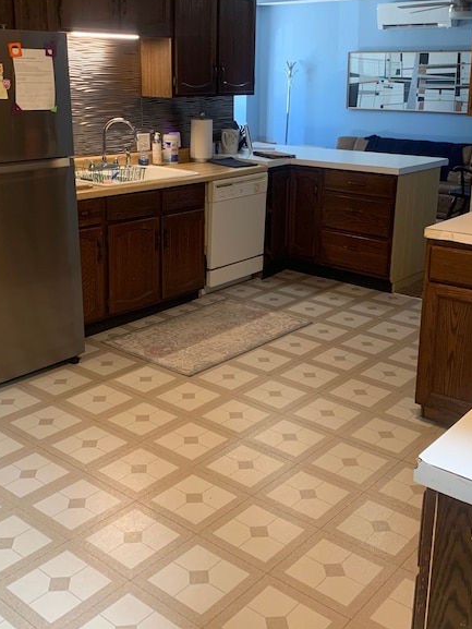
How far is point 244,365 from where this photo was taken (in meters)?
3.68

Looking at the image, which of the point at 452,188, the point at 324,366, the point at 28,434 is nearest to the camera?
the point at 28,434

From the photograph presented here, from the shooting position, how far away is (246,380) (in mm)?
3510

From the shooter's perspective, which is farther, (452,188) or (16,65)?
(452,188)

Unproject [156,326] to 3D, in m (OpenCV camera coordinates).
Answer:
(-0.48, 0.07, 4.21)

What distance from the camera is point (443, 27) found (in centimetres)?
729

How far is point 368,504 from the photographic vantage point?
255 centimetres

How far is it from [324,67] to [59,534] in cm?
715

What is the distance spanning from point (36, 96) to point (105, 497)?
1804 millimetres

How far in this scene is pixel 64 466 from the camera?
2.76 meters

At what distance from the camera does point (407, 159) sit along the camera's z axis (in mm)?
5061

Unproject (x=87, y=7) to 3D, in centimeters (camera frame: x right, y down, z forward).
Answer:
(-85, -176, 382)

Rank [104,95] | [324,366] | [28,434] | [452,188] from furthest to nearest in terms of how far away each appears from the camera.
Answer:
[452,188] → [104,95] → [324,366] → [28,434]

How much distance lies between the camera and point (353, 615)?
2.05m

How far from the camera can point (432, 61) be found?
7.46 metres

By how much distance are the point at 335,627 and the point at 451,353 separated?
1.31 m

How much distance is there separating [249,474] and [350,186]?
8.85 ft

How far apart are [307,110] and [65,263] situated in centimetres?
576

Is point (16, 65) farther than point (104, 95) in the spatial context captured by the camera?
No

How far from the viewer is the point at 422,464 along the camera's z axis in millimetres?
1102

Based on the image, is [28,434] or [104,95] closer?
[28,434]

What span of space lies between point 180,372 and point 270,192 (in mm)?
1954

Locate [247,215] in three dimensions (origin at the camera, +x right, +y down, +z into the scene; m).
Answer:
(0.08, -0.70, 4.80)
